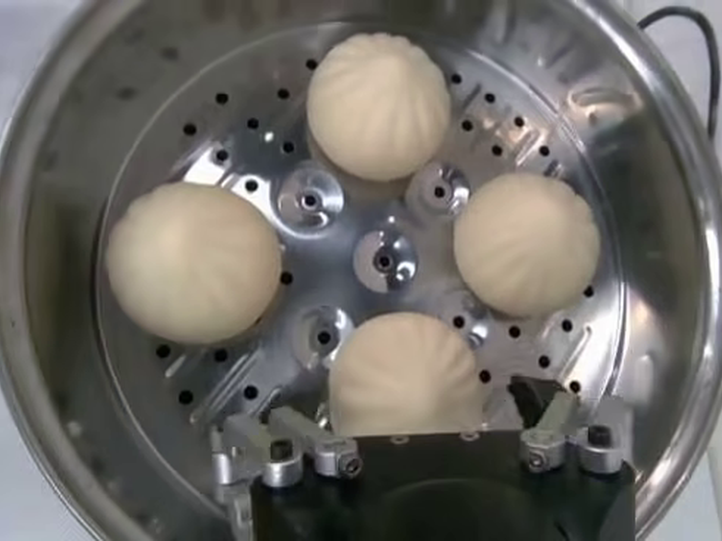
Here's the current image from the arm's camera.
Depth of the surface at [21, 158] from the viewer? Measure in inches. 7.1 inches.
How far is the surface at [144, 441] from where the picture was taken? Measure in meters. 0.223 meters.
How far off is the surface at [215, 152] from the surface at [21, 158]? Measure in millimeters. 93 millimeters.
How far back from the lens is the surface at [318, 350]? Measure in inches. 9.7 inches.
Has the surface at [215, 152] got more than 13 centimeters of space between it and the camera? Yes.
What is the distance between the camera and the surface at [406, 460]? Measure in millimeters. 150 millimeters.
